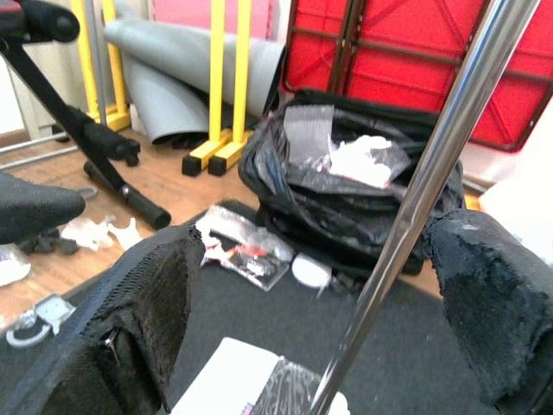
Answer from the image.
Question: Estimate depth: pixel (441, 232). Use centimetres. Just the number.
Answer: 9

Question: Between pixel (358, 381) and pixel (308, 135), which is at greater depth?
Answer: pixel (308, 135)

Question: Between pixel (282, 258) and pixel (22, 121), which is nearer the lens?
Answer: pixel (282, 258)

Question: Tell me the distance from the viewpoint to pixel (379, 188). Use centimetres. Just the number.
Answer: 72

